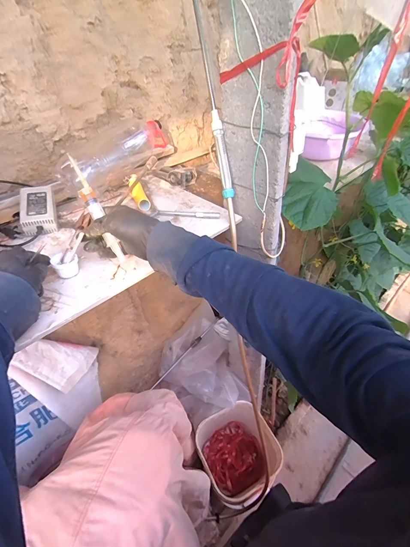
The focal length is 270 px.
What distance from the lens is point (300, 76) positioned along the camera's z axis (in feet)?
3.644

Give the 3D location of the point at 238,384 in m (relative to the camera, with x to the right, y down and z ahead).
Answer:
(0.121, 0.402, 0.999)

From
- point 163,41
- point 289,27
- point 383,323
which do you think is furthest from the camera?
point 163,41

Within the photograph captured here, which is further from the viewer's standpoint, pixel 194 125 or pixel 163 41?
pixel 194 125

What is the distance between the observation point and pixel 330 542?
271 millimetres

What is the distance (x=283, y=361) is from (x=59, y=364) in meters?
0.589

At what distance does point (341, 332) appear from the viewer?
0.974ft

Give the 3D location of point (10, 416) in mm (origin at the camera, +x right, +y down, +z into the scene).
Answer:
(-194, 143, 273)

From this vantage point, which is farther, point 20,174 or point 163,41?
point 163,41

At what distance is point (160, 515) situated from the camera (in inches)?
18.98

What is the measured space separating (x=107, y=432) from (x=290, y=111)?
2.330ft

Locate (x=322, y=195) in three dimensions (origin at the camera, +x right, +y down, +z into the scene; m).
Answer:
(0.293, -0.194, 0.681)

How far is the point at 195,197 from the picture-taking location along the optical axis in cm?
65.0

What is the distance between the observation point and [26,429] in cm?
71.9

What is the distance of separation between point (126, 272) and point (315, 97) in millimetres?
1124

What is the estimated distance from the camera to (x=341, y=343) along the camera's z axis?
0.954 feet

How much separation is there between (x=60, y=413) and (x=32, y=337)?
0.480 m

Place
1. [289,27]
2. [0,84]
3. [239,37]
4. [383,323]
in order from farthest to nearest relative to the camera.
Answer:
[0,84] > [239,37] > [289,27] > [383,323]

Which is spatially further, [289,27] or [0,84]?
[0,84]

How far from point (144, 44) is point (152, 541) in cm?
111.7

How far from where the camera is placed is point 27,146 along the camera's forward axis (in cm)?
61.4

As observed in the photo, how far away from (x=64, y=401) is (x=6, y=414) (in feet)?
1.745

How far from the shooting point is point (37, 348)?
2.142ft
